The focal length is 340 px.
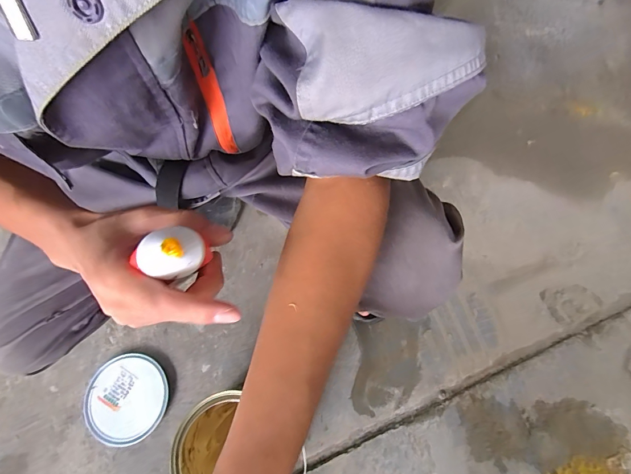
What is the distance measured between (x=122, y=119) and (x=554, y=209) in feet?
2.642

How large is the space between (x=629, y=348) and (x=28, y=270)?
940 millimetres

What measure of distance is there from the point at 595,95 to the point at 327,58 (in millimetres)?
964

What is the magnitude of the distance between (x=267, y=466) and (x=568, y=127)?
36.87 inches

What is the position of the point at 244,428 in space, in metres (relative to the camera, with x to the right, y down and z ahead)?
(-0.038, 0.102, 0.184)

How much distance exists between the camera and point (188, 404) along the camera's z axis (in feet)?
2.034

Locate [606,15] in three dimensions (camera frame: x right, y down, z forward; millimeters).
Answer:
(783, -596, 925)

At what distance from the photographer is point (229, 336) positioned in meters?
0.656

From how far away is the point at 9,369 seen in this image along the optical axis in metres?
0.388

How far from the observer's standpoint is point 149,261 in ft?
0.651

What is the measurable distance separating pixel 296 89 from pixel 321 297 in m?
0.116

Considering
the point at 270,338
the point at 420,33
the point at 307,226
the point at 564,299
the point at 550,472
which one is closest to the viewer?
the point at 420,33

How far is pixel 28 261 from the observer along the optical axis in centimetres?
41.3

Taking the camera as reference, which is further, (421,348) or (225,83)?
(421,348)

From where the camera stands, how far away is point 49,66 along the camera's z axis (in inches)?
5.79

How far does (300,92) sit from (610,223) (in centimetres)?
82.1

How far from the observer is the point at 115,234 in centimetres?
22.2

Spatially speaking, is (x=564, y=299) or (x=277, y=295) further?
(x=564, y=299)

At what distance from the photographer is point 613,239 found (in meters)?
0.696

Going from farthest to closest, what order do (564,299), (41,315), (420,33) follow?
1. (564,299)
2. (41,315)
3. (420,33)

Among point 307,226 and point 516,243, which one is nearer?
point 307,226

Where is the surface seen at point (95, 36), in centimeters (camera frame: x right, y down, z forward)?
(-8.5, -7.8, 13.4)

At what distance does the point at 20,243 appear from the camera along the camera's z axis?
41.2 centimetres
